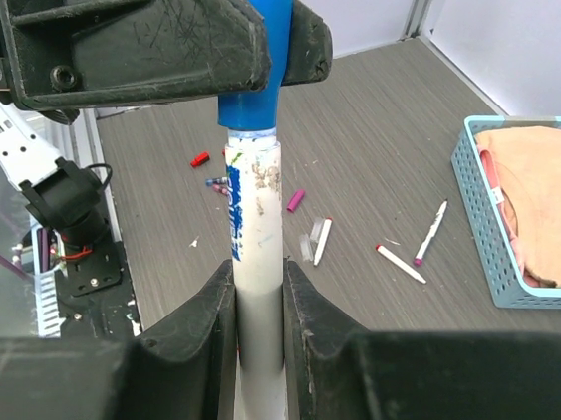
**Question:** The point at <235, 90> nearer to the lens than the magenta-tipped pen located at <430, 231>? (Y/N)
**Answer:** Y

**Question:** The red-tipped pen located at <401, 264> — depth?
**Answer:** 560 millimeters

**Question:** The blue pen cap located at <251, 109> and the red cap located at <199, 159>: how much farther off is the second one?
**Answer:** 551 millimeters

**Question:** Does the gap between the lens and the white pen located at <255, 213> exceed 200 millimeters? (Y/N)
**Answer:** N

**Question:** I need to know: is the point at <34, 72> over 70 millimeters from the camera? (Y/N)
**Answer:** Y

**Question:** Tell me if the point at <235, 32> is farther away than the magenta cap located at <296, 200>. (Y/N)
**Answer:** N

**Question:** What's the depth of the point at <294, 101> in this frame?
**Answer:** 751 millimeters

